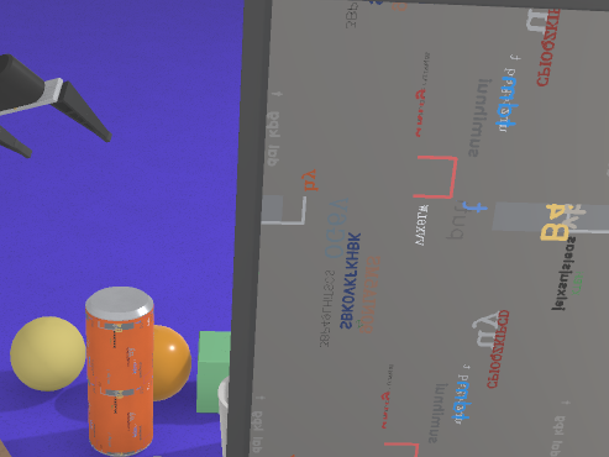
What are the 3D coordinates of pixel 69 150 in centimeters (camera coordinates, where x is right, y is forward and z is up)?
(-36.0, 147.7, 12.0)

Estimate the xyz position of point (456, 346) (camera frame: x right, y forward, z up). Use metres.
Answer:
(0.058, 0.374, -0.045)

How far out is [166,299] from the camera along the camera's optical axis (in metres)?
1.047

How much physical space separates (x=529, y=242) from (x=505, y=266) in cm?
1.2

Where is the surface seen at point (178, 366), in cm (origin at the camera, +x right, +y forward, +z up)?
(-11.0, 84.2, -12.0)

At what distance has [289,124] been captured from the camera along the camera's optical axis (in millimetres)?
333

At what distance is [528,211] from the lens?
35.4cm

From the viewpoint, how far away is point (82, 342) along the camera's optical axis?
86.1 centimetres

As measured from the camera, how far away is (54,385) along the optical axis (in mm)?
847

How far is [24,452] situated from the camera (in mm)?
785

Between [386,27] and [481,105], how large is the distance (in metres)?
0.044

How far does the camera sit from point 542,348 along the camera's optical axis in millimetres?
377

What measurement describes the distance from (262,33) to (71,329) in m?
0.591

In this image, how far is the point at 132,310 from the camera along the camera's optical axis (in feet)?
2.430

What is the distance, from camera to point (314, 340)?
36.8 cm
